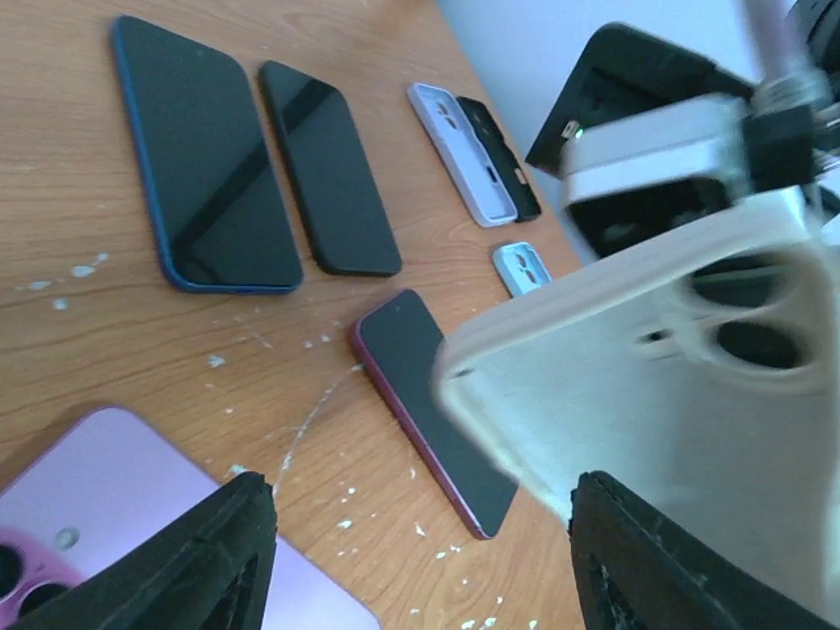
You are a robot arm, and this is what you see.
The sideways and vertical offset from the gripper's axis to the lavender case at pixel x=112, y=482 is 10 cm to the left and 5 cm down.
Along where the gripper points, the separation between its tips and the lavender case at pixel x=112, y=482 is 5 cm.
